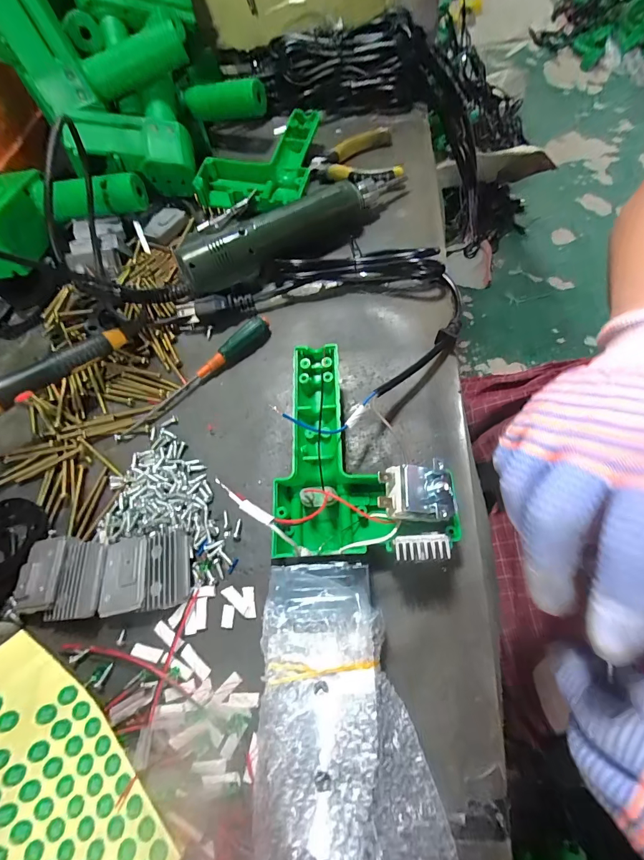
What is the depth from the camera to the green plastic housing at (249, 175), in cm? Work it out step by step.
Edges: (194, 190), (321, 122)
Actual size across the line of sight ~ 16.1 cm
Size in pixels = sqrt((321 - 194)**2 + (190 - 122)**2) = 144 px
Focal length ~ 380 px
Depth = focal length * actual size / size in pixels = 380 * 16.1 / 144 = 42.5 cm
